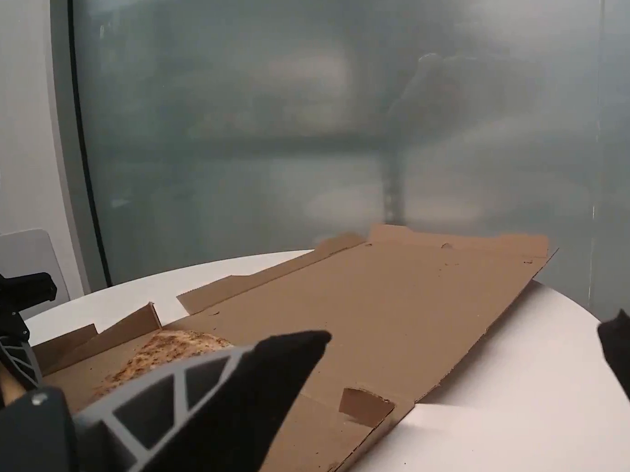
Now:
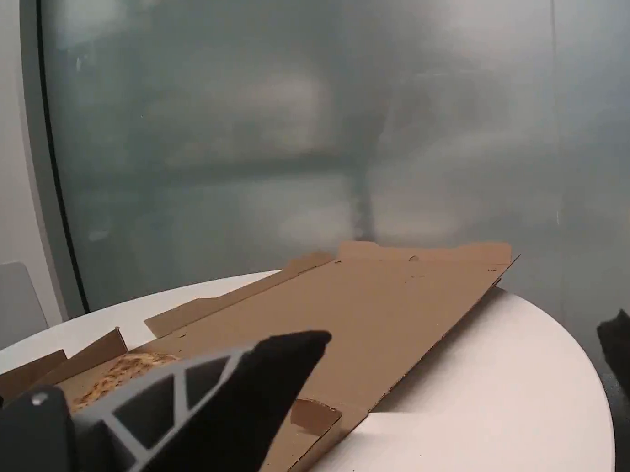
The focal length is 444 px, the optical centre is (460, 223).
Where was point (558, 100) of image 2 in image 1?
[600, 93]
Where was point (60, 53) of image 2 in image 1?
[88, 19]
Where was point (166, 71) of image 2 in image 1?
[197, 42]
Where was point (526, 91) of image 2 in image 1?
[567, 82]
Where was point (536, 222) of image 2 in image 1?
[568, 215]
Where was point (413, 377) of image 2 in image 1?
[455, 369]
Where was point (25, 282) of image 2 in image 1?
[45, 250]
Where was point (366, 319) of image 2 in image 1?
[402, 306]
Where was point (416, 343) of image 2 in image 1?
[456, 334]
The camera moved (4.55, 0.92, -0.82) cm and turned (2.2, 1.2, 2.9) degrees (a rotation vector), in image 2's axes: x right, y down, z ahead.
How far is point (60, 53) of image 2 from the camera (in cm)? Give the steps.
Match in image 1: (88, 19)
Lens distortion: too large to triangulate
Estimated depth ≈ 101.4 cm
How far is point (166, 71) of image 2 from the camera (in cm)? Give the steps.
Match in image 1: (197, 42)
Lens distortion: too large to triangulate
Estimated depth ≈ 97.1 cm
